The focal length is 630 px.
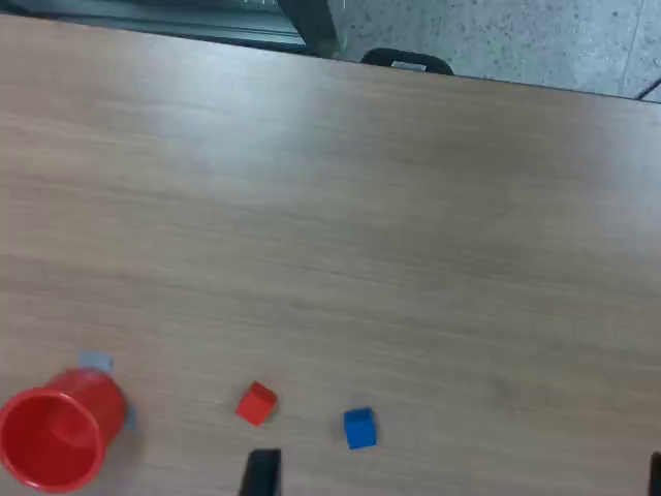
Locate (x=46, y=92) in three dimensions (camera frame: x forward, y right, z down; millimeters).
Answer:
(552, -245, -136)

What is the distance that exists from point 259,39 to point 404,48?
0.916ft

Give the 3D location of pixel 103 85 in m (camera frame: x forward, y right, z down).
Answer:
(0.548, -0.194, -0.142)

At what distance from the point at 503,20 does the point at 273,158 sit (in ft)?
2.597

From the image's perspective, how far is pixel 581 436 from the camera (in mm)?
581

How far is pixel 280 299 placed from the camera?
0.574 meters

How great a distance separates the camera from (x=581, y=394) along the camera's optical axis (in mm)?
574

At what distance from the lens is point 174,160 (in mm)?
556

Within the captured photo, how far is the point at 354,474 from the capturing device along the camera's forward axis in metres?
0.602

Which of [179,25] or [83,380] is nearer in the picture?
[83,380]

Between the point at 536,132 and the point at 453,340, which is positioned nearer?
the point at 536,132

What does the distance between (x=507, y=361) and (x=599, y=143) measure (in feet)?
0.670

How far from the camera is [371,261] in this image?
56.3 cm

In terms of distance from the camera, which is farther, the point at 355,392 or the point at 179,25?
the point at 179,25

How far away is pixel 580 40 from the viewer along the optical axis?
1.162 metres

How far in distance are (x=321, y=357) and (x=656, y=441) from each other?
1.025 ft

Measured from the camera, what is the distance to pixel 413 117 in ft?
1.763

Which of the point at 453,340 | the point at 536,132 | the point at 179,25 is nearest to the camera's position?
the point at 536,132

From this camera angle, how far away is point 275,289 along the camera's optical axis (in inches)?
22.54

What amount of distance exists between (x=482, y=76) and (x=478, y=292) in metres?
0.738

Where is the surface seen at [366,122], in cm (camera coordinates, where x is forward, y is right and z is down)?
(54.0, 3.1, -10.9)

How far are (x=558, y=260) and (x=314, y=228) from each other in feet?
0.703

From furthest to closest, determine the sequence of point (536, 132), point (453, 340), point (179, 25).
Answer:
point (179, 25)
point (453, 340)
point (536, 132)
